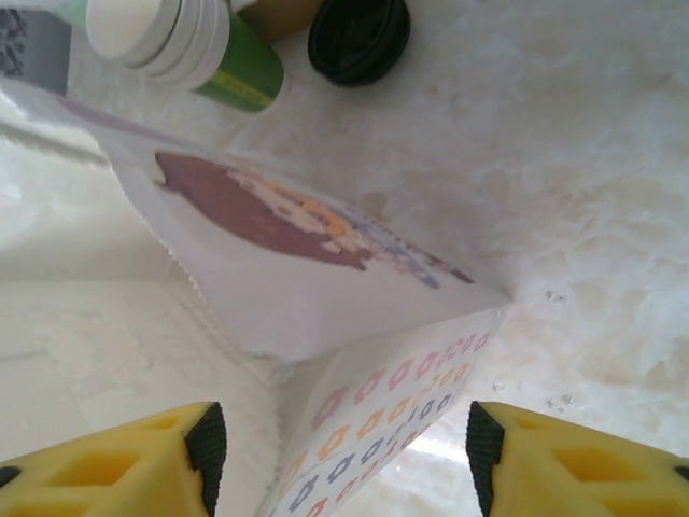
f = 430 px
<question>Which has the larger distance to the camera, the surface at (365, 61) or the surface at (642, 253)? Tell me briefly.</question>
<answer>That would be the surface at (365, 61).</answer>
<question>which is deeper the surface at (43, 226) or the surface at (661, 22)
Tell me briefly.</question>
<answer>The farther one is the surface at (661, 22).</answer>
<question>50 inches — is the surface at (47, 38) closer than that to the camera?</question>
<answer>yes</answer>
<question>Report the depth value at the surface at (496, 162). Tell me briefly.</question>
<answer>The camera is 12.5 inches from the surface at (496, 162).</answer>
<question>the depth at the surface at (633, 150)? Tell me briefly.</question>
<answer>The camera is 10.8 inches from the surface at (633, 150).</answer>
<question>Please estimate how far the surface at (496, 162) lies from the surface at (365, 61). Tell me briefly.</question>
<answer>I get 5.1 inches.</answer>
